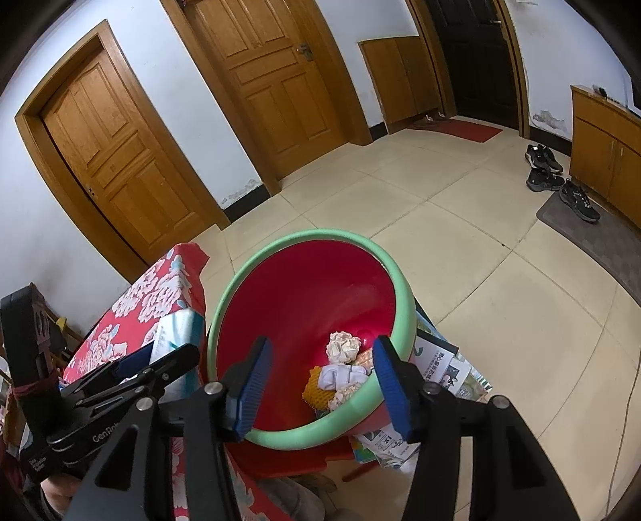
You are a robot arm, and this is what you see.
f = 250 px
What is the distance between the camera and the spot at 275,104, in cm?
Around 163.9 cm.
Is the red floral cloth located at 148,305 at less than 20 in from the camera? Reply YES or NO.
YES
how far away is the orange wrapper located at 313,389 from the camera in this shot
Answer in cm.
Its depth is about 38.3 cm.
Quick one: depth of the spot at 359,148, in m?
Maybe 1.898 m.
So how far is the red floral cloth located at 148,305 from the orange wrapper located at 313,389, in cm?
Approximately 31.7 cm.
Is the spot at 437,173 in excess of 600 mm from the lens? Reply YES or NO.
YES
